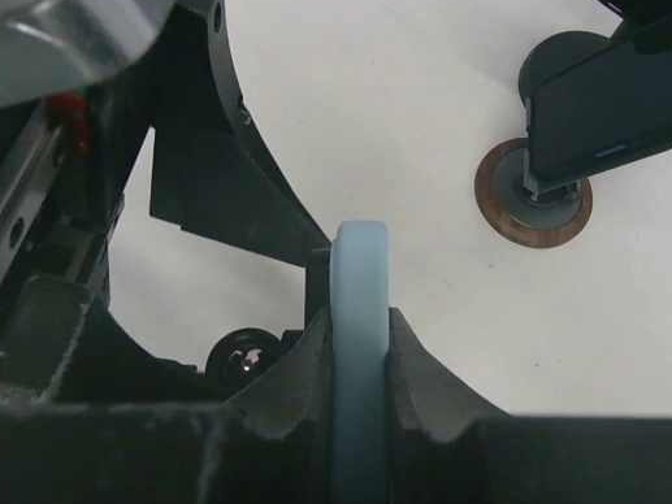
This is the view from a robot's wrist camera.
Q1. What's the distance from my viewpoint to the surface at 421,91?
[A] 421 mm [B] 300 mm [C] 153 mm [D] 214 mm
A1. [A] 421 mm

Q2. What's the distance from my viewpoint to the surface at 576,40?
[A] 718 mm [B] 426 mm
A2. [B] 426 mm

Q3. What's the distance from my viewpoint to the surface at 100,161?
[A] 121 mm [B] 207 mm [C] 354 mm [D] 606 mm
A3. [A] 121 mm

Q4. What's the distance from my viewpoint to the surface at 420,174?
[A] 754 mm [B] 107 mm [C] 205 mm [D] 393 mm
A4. [D] 393 mm

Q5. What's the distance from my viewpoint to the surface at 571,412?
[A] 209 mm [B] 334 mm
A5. [B] 334 mm

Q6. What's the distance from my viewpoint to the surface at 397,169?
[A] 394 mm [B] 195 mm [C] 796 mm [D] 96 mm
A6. [A] 394 mm

